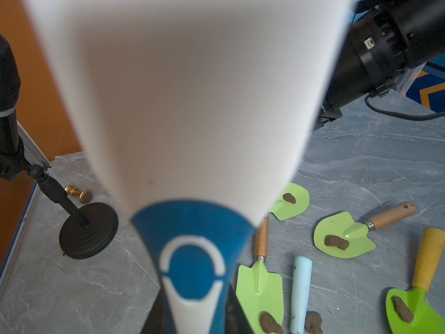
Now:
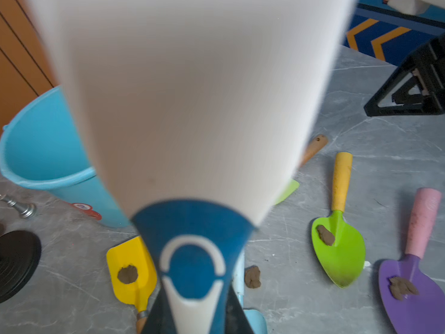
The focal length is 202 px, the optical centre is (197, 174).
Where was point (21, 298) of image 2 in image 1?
[96, 261]
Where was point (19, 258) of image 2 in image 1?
[102, 227]
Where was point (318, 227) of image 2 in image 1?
[393, 297]
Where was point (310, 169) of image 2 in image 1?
[389, 234]
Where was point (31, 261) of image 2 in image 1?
[110, 233]
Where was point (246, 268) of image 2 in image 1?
[308, 312]
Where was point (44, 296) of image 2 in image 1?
[115, 267]
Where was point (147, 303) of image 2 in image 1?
hidden
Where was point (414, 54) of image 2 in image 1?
moved
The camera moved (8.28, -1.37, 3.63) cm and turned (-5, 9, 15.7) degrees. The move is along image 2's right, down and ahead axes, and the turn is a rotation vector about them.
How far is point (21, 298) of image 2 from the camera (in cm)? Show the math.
Same point in image 1: (96, 261)
Lens distortion: small, but non-square pixels can throw off triangulation
Depth by eye ≈ 32.7 cm
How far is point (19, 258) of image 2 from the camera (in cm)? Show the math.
Same point in image 1: (102, 227)
Lens distortion: small, but non-square pixels can throw off triangulation
Depth by eye ≈ 34.6 cm
